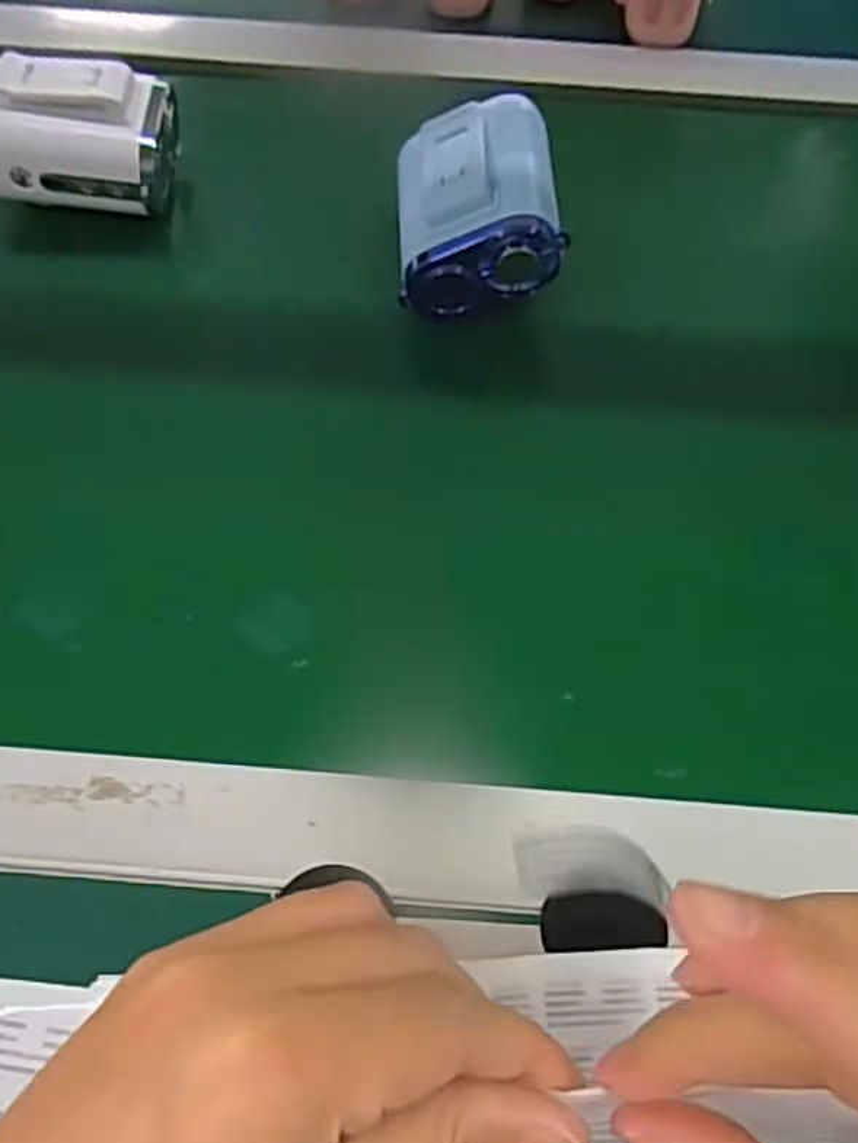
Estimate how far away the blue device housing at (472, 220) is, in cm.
39.6
